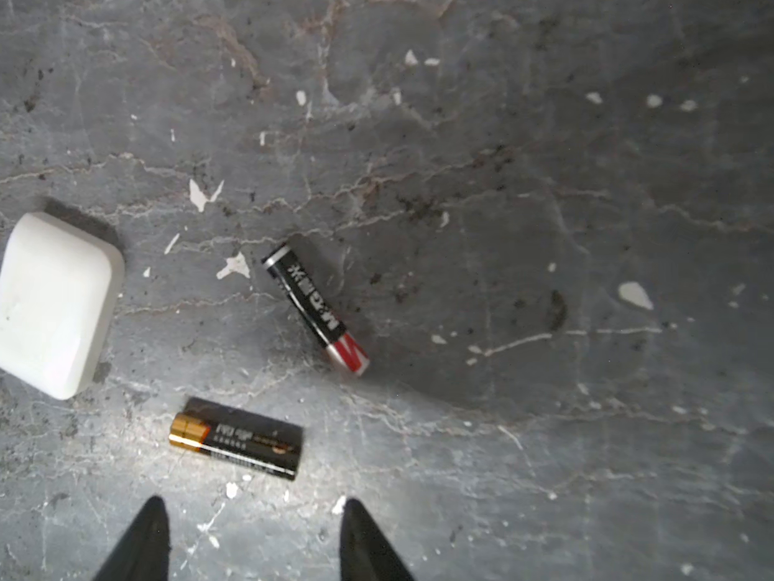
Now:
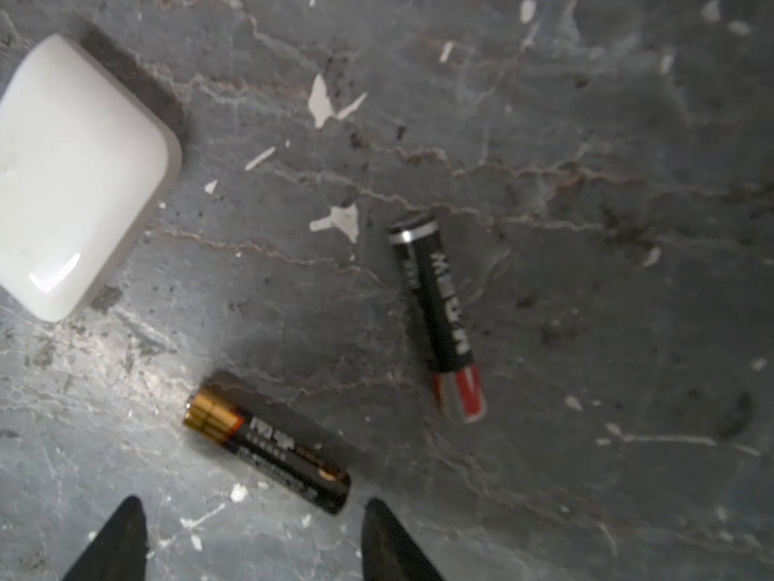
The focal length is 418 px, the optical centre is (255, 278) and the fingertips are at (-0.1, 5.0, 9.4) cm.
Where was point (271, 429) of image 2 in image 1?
[233, 429]
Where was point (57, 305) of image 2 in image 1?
[68, 387]
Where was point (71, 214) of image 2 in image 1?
[62, 321]
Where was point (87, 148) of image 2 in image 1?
[60, 275]
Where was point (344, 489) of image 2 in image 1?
[294, 457]
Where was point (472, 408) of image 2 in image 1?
[355, 365]
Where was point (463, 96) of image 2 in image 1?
[282, 161]
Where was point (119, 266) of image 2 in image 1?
[104, 346]
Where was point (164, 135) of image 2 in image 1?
[104, 250]
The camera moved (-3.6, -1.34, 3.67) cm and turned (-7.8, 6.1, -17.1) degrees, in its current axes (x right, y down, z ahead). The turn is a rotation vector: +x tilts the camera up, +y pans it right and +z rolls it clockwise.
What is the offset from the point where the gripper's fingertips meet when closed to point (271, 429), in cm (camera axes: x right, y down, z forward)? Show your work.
In image 1: (233, 429)
Lens distortion: small
With the camera's turn undone = (233, 429) rotated by (7.8, -6.1, 17.1) degrees = (156, 351)
Disparity in x = 156 - 271 = -115 px
Pixels from centre = 156 - 255 = -99 px
Depth = (focal length * move right - pixels from centre * move ahead) / disparity = (418 * (-3.6) - (-99) * 3.67) / (-115) = (-1504.8 - (-363.33)) / (-115) = -1141.47 / (-115) = 9.9 cm
Right of the camera: about 0.4 cm
Down from the camera: about 3.3 cm
Offset = (right, down, depth) - fingertips = (0.4, 3.3, 9.9) - (-0.1, 5.0, 9.4) = (0.5, -1.7, 0.5) cm
Is that point where the fingertips would close? maybe
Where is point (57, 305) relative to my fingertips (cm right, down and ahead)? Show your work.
In image 1: (68, 387)
Lens distortion: small
With the camera's turn undone = (68, 387) rotated by (7.8, -6.1, 17.1) degrees = (-1, 265)
Disparity in x = -1 - 57 = -58 px
Pixels from centre = -1 - 255 = -256 px
Depth = (focal length * move right - pixels from centre * move ahead) / disparity = (418 * (-3.6) - (-256) * 3.67) / (-58) = (-1504.8 - (-939.52)) / (-58) = -565.28 / (-58) = 9.7 cm
Right of the camera = (x - centre x) * depth / focal length = (57 - 255) * 9.7 / 418 = -4.6 cm
Down from the camera = (y - centre y) * depth / focal length = (305 - 278) * 9.7 / 418 = 0.6 cm
Offset = (right, down, depth) - fingertips = (-4.6, 0.6, 9.7) - (-0.1, 5.0, 9.4) = (-4.5, -4.4, 0.3) cm
Is that point where the fingertips would close? no
